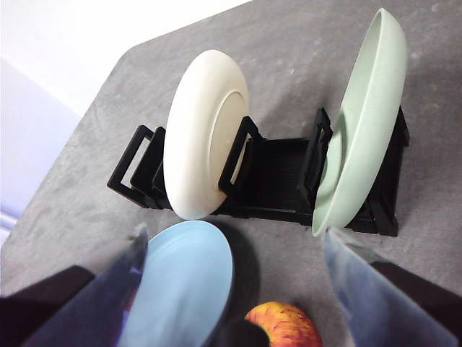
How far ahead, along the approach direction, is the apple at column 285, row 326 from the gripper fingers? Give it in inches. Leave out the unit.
3.4
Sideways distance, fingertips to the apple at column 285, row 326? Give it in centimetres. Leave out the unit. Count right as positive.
4.0
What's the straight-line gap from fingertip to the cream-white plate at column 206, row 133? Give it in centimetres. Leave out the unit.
19.5
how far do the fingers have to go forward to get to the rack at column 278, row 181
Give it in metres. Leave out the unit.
0.276
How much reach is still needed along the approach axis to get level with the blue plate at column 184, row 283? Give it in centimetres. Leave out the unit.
22.8
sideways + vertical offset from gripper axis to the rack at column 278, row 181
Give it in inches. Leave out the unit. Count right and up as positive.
(2.2, -3.6)
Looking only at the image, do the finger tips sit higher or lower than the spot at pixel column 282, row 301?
higher
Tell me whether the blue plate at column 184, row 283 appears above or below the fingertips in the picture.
below
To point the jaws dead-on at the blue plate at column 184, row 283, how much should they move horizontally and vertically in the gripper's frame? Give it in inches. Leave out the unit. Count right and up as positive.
(-2.7, -8.5)
